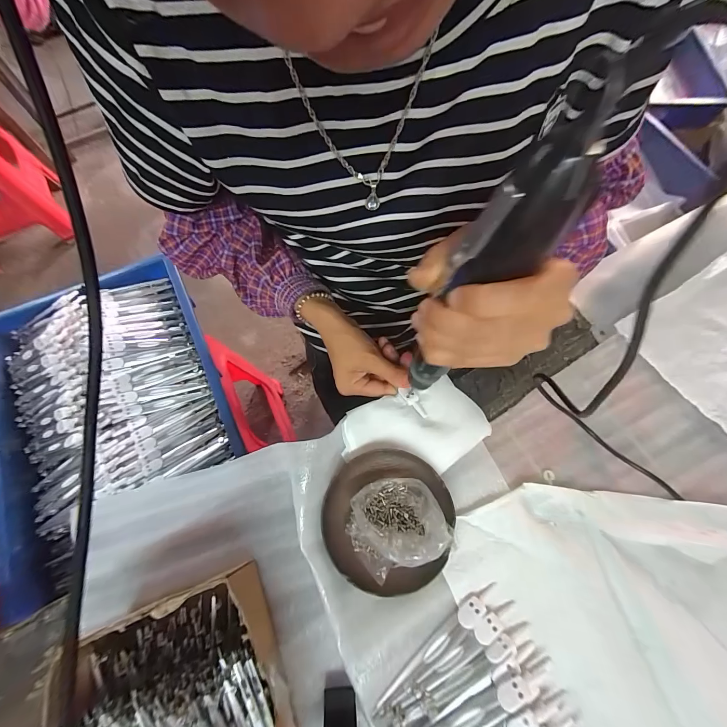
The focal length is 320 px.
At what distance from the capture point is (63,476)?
416 millimetres

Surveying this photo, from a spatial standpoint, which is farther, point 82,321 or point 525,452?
point 82,321

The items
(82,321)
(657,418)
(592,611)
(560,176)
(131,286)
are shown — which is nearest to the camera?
(560,176)

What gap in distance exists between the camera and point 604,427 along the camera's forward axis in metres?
0.332

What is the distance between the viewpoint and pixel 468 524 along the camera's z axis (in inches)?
11.79

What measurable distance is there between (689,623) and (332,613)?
0.984ft

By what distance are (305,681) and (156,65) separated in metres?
0.441

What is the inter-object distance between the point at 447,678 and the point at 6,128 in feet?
5.903

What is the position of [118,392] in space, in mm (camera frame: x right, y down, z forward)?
(-327, 39, 434)

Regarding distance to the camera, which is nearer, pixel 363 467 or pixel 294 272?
pixel 363 467

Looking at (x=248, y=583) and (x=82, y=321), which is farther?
(x=82, y=321)

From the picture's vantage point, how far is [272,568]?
0.292 meters

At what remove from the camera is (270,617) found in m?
0.279

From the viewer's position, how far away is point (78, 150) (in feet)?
3.882

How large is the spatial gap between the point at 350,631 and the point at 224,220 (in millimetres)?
410

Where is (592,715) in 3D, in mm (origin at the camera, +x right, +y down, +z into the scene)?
(178, 273, 252)

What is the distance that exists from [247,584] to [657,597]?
13.91 inches

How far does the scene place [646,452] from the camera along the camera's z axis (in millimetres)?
325

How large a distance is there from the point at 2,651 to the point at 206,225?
41.3cm

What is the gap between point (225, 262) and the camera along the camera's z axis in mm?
356

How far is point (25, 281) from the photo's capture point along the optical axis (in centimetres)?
116.1

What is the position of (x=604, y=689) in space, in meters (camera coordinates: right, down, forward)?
(0.191, 0.260, 0.258)

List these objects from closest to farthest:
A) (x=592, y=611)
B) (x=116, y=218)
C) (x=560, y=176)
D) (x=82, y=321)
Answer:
(x=560, y=176)
(x=592, y=611)
(x=82, y=321)
(x=116, y=218)
